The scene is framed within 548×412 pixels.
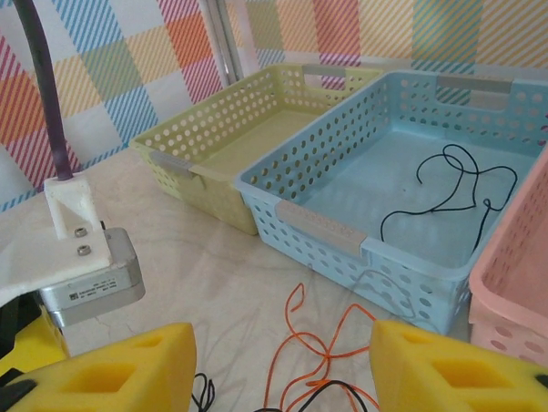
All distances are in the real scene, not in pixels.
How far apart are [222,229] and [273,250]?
0.075 m

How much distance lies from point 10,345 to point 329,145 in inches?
13.27

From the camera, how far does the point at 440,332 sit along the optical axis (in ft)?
0.815

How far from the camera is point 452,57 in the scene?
1.525 ft

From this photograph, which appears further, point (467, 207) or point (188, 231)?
point (188, 231)

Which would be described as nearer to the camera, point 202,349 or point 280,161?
point 202,349

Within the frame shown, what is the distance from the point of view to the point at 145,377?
0.215 feet

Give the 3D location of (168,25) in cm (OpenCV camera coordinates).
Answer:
(-20.6, -35.4, 69.6)

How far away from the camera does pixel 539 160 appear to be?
261 millimetres

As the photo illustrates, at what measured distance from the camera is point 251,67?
2.547 feet

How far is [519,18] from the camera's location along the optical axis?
0.393 m

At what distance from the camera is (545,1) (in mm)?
370

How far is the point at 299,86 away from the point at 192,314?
0.407 m

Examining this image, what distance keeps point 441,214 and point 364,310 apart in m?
0.135

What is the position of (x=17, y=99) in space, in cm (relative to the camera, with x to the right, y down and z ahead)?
(-41.2, -17.0, 57.1)

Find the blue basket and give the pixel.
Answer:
[317,227]

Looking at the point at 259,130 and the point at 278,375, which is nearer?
the point at 278,375

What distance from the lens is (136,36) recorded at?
662mm
